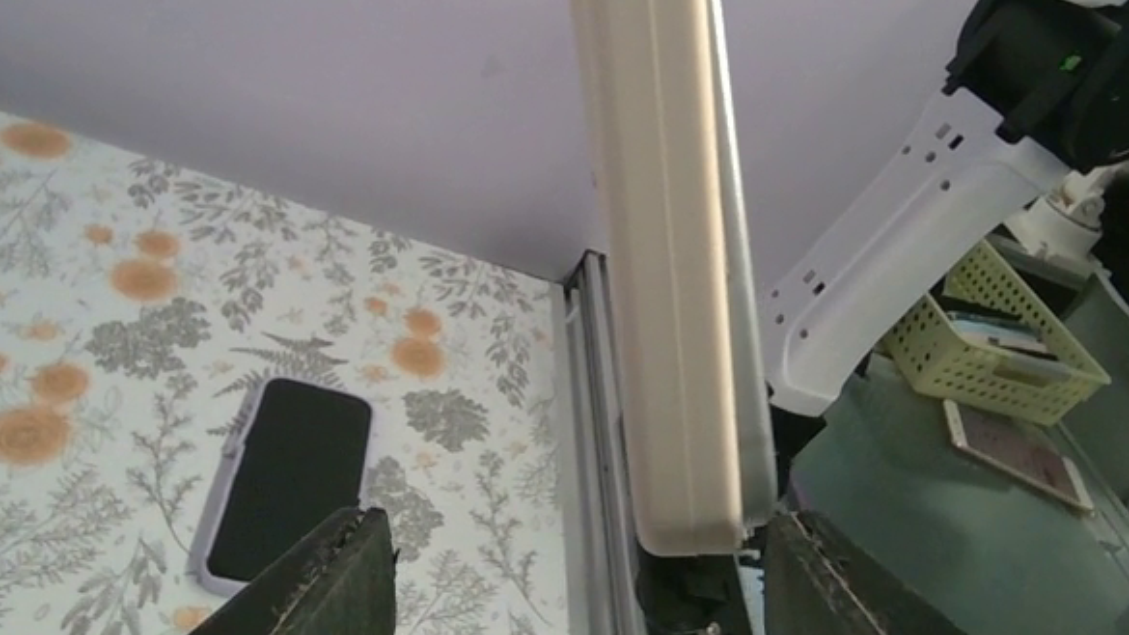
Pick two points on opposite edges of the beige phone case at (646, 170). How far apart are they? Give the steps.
True size: about 1.4 cm
Endpoints: (598, 176), (732, 160)
Apparent size = sqrt((732 - 598)^2 + (176 - 160)^2) = 135 px
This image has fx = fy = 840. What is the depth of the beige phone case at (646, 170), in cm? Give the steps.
Depth = focal length * true size / apparent size = 840 * 1.4 / 135 = 8.7 cm
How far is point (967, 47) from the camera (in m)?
0.43
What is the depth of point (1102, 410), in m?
0.95
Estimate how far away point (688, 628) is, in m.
0.51
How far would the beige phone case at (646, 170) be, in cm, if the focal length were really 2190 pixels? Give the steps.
Depth = focal length * true size / apparent size = 2190 * 1.4 / 135 = 22.7 cm
